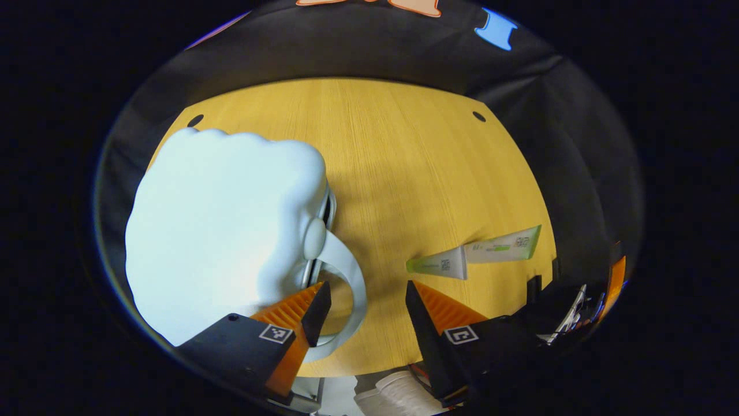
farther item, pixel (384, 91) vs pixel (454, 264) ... Pixel (384, 91)
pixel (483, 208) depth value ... 0.333 m
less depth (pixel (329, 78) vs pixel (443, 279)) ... Pixel (443, 279)
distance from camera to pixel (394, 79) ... 0.438 m
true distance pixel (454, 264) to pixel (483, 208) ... 0.250 m
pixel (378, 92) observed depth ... 0.402 m
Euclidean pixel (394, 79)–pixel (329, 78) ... 0.202 m
